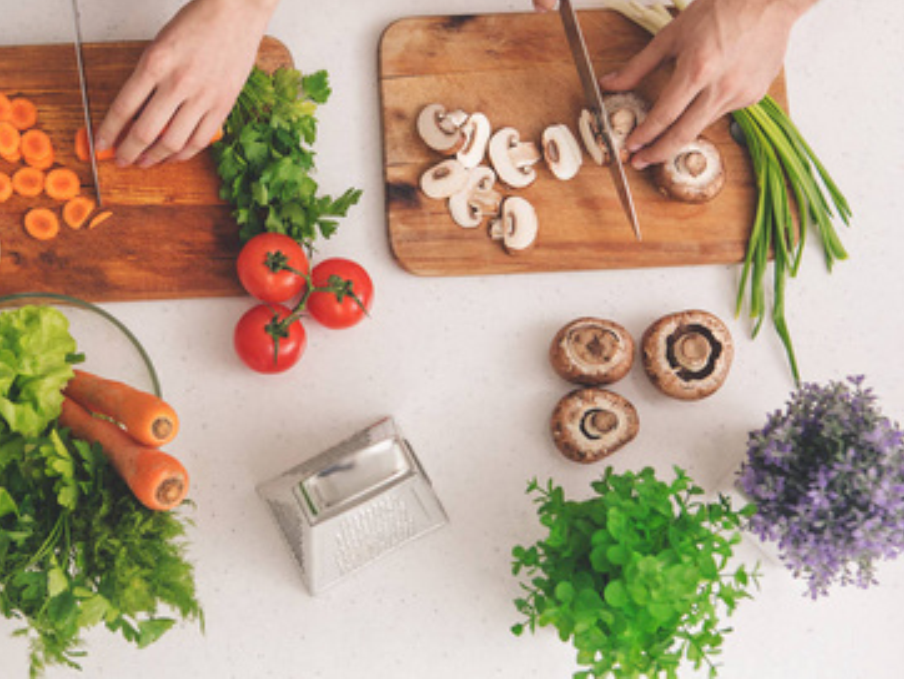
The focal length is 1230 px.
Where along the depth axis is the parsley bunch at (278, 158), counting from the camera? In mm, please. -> 1012 mm.
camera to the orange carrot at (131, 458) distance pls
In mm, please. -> 903 mm.
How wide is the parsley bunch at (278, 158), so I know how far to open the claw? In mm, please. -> 123 mm.
